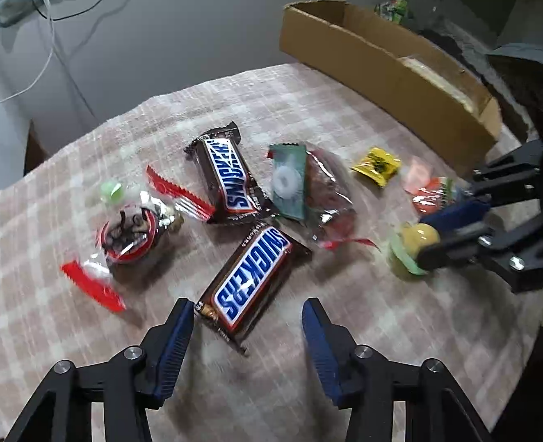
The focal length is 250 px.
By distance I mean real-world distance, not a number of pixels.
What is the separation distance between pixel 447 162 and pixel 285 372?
242 millimetres

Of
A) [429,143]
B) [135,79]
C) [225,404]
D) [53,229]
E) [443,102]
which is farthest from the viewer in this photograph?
[135,79]

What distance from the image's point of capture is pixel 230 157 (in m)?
0.150

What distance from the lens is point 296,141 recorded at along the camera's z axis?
7.37 inches

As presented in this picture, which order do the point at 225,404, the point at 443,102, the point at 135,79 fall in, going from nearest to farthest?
the point at 225,404 → the point at 443,102 → the point at 135,79

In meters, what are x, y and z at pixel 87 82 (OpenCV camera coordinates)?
(-0.413, -0.335, 0.402)

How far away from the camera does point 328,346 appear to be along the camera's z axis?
79 millimetres

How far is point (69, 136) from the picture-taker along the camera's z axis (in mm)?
471

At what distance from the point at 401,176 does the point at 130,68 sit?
0.603 m

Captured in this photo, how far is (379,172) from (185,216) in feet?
0.456

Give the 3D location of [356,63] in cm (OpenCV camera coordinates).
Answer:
(8.6, -15.5, 20.2)

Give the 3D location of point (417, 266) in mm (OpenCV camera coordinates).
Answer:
(97, 28, 144)

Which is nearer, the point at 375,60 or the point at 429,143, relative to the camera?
the point at 375,60

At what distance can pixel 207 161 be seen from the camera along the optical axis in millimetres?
147

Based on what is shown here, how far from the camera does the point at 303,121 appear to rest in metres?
0.200

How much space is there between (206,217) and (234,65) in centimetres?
65.3

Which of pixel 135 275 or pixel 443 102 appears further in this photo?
pixel 443 102

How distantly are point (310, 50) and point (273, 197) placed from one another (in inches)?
7.58

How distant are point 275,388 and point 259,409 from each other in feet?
0.049

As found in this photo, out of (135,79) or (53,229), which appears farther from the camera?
(135,79)

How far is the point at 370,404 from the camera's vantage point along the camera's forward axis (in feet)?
0.166

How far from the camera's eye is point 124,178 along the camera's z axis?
0.156 m

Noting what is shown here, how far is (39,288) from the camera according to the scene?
0.365ft
